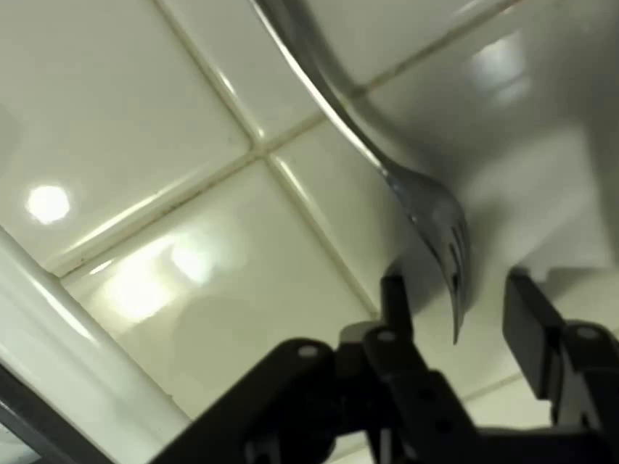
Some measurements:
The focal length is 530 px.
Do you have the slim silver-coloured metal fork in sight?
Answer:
Yes.
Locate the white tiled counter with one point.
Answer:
(76, 75)
